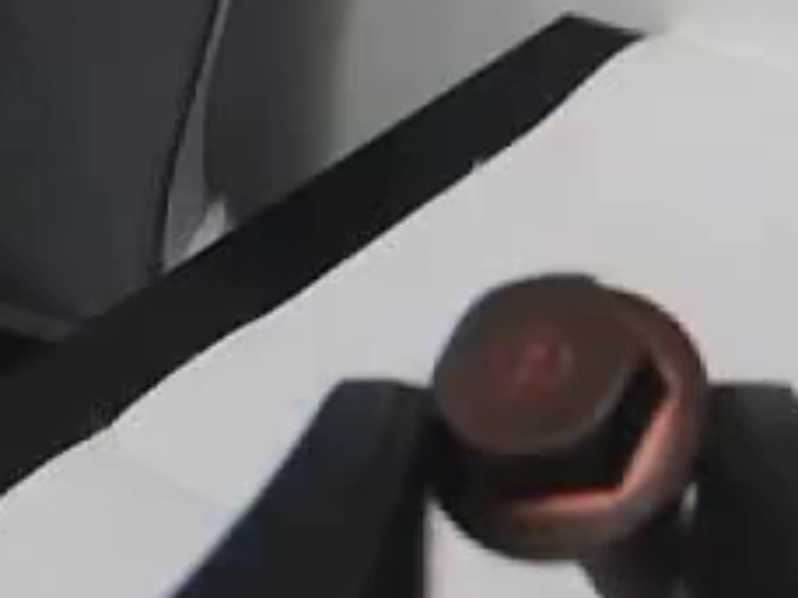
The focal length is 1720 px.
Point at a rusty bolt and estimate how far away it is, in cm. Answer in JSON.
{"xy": [575, 396], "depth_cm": 10.8}
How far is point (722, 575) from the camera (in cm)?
10.3
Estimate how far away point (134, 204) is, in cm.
99.3
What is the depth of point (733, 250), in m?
0.746
